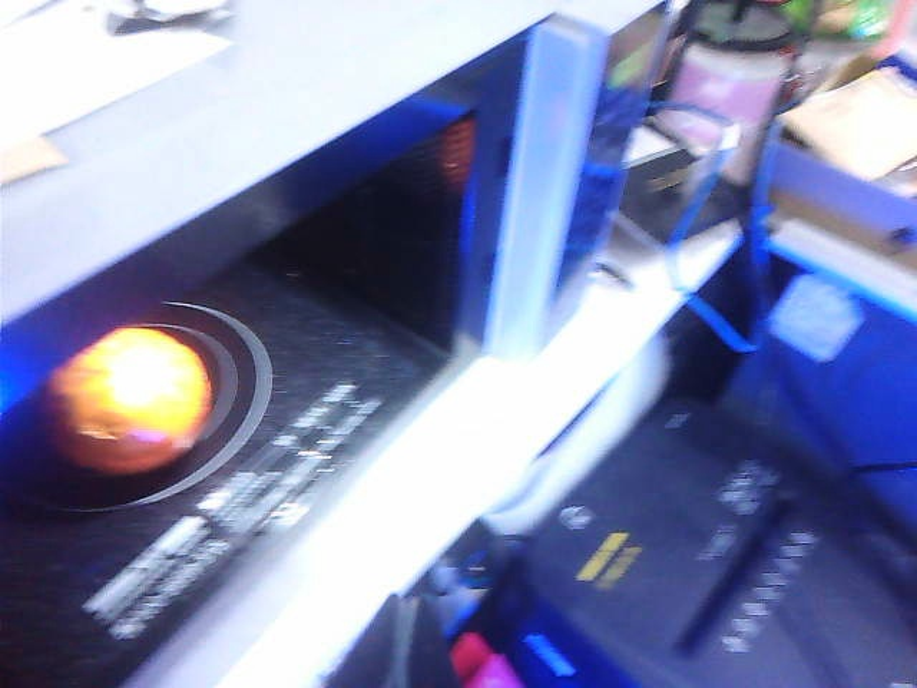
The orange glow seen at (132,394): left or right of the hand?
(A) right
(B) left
B
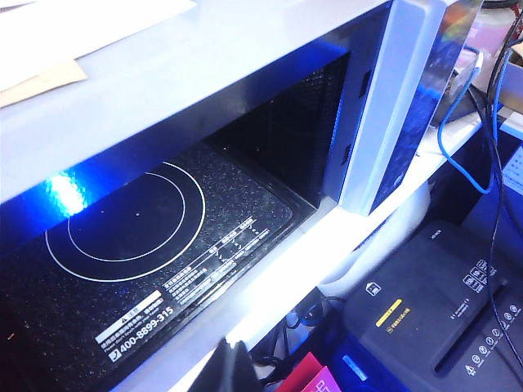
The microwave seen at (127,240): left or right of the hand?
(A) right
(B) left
B
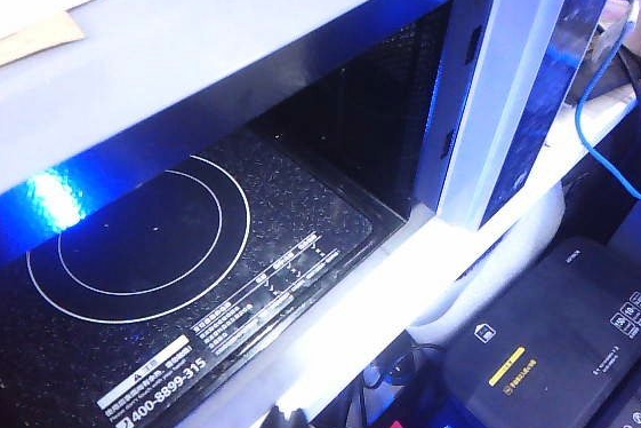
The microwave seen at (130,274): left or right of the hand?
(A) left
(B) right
A
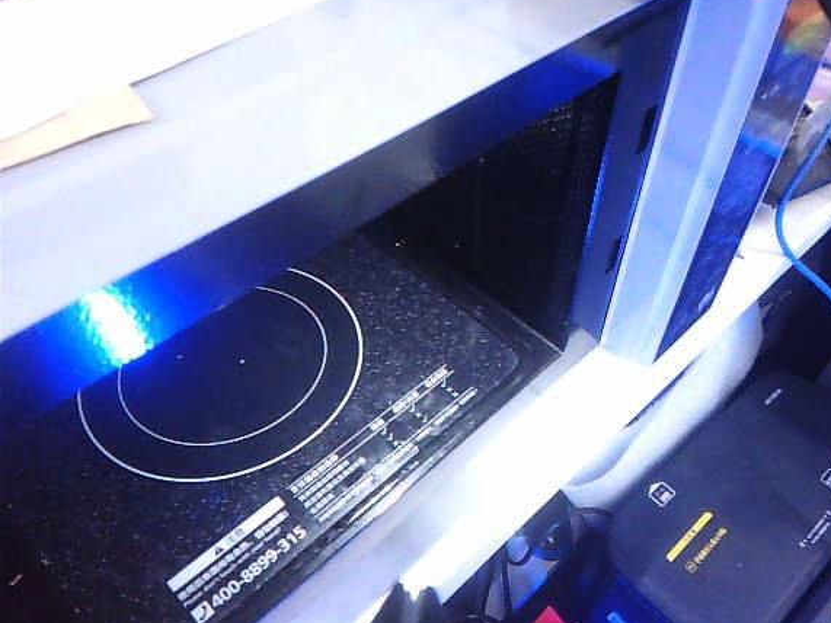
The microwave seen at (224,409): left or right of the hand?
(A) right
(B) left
B
